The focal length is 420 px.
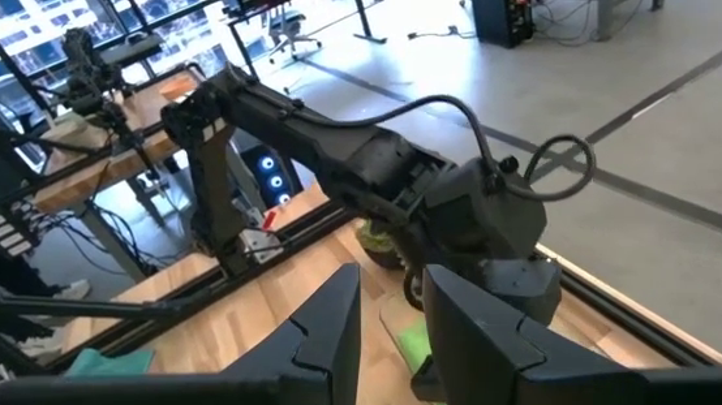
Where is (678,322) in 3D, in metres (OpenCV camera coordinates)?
(1.020, 0.386, 1.343)

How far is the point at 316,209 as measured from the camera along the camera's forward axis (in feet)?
2.846

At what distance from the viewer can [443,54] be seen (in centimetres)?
379.2

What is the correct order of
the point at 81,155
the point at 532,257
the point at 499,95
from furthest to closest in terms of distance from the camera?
the point at 499,95 > the point at 81,155 > the point at 532,257

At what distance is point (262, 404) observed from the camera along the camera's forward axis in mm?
34

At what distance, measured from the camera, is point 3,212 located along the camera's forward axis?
151.3 cm

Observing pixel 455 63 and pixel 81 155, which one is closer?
pixel 81 155

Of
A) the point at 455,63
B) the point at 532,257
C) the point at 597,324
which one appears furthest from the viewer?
the point at 455,63

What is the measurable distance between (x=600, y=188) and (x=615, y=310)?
162.3 centimetres

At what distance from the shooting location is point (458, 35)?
4.015 metres

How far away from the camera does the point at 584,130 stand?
2287 millimetres

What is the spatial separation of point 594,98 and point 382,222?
2.613 m

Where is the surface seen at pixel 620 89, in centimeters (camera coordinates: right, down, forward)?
(153.1, -66.7, 248.6)

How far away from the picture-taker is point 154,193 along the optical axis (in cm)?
297.3

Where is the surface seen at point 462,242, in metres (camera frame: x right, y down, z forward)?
(0.075, 0.030, 0.316)

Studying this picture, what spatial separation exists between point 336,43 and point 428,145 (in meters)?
2.930

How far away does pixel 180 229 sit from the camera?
2658 mm

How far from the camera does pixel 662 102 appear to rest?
2274 mm

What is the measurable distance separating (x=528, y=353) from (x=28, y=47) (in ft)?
15.483

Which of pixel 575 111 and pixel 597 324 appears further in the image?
pixel 575 111

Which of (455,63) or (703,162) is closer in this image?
(703,162)

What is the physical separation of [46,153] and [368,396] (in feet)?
5.962

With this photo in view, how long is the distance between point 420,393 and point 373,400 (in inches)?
7.79
